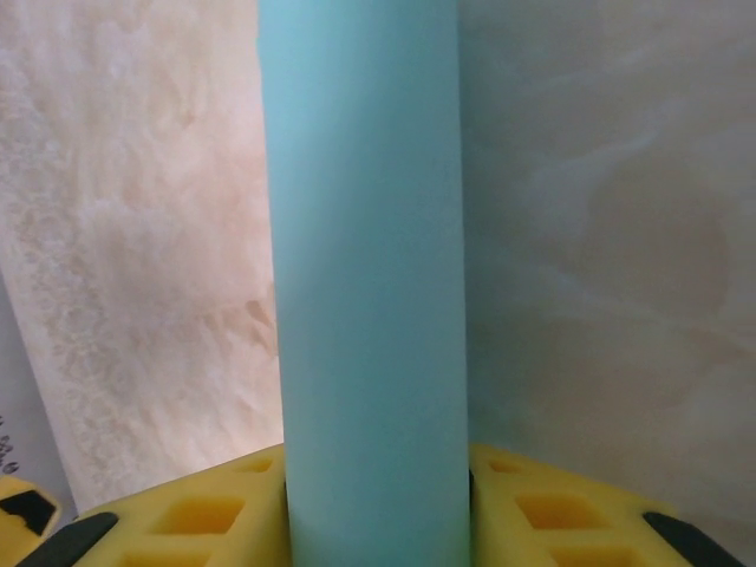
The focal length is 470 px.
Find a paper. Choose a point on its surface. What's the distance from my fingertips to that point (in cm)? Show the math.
Where the fingertips would meet: at (381, 464), depth ≈ 9.3 cm
Paper: at (367, 236), depth ≈ 6.2 cm
Forward = object depth − fingertip depth = 6.2 − 9.3 = -3.1 cm
Right of the fingertips ≈ -0.2 cm
Down from the fingertips ≈ -4.2 cm
Distance = √(forward² + right² + down²) = √((-3.1)² + (-0.2)² + (-4.2)²) = 5.2 cm
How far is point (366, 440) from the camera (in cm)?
6.5
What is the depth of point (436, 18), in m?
0.06
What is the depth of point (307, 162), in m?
0.06
